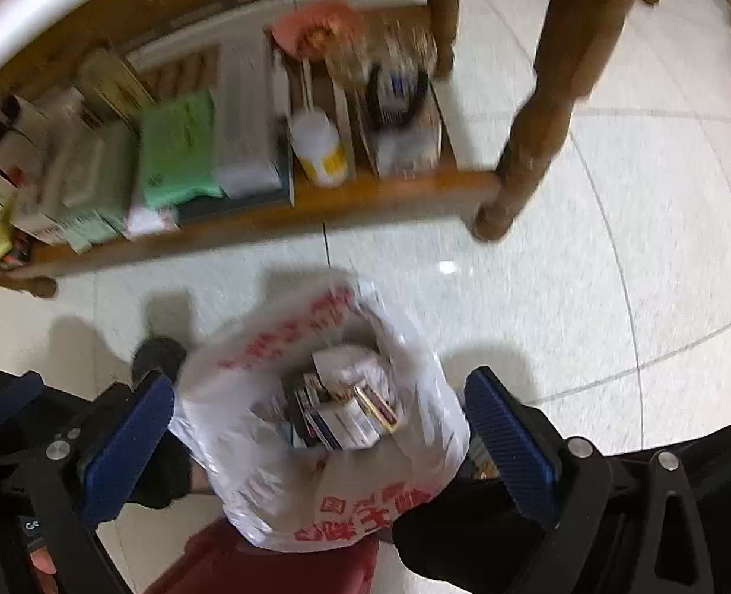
Which is more close to camera, the spot at 626,311 or the spot at 305,548?
[A] the spot at 626,311
[B] the spot at 305,548
B
In this image, which is closer: the spot at 240,185 or the spot at 571,98?
[A] the spot at 240,185
[B] the spot at 571,98
B
Give me the range from the camera to the spot at 113,342.
[A] 57.7 cm
[B] 125.5 cm
[C] 273.1 cm
[D] 594.5 cm
A
How far apart are the spot at 113,342 and the spot at 429,235 in real space, point to point?
[A] 61.1 cm
[B] 127.0 cm
[C] 29.4 cm
A
